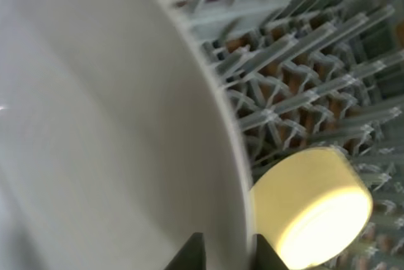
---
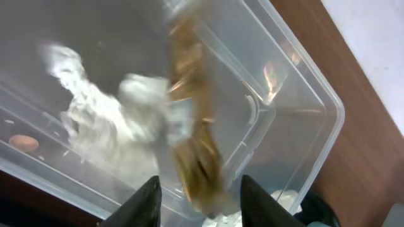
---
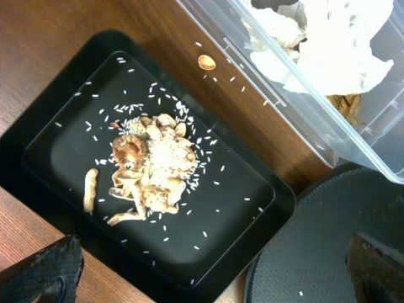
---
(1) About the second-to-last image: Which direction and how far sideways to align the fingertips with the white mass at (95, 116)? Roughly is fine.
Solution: Left 11 cm
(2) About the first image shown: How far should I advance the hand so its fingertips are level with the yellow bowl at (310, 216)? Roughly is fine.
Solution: 9 cm
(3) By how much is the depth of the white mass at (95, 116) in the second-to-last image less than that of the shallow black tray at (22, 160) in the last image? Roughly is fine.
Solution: 9 cm
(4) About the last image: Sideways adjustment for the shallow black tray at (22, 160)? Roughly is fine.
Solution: Left 21 cm
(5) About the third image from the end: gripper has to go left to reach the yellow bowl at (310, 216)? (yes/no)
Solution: No
